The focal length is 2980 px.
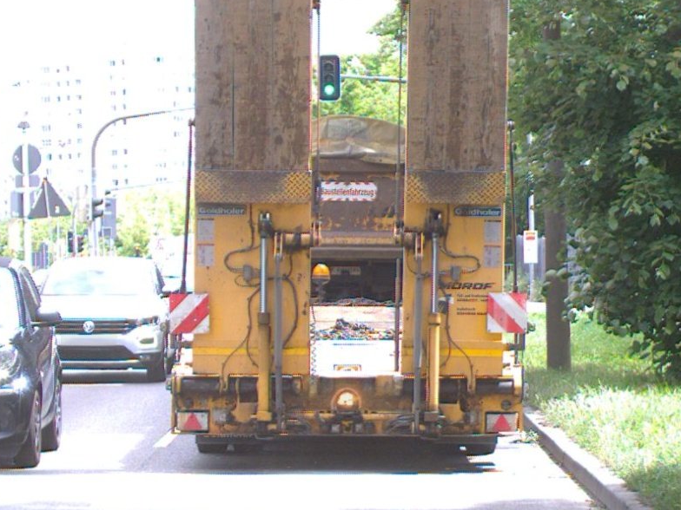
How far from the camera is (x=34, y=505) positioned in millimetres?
18220

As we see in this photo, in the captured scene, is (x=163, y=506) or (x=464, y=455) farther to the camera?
(x=464, y=455)

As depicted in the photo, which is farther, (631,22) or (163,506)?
(631,22)

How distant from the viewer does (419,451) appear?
23.6 m

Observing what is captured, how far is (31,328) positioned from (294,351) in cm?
232

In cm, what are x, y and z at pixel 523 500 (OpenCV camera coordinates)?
(117, 156, 1898)

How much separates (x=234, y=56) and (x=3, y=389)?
10.1 ft

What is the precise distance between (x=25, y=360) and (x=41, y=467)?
90 centimetres

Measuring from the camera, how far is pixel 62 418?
858 inches

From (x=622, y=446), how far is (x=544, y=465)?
78 cm

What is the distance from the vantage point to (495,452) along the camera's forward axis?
74.8ft

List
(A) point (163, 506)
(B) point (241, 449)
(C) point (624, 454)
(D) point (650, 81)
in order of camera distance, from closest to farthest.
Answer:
(A) point (163, 506) → (C) point (624, 454) → (B) point (241, 449) → (D) point (650, 81)

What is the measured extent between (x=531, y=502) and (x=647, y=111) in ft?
38.0

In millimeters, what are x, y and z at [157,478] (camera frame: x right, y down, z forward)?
(-1261, 1529, 20521)

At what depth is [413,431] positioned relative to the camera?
21.0m

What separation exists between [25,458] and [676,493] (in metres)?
6.98

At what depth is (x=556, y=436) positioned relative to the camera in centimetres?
2466

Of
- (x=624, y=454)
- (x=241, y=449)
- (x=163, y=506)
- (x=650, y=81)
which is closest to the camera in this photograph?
(x=163, y=506)

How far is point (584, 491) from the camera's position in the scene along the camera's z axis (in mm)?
19661

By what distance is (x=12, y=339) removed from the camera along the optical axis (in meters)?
21.8

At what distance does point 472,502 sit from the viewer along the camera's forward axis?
18.6 meters

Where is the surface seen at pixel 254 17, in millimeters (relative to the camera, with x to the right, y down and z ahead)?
(-591, -1632, 20626)

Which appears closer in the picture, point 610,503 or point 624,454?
point 610,503
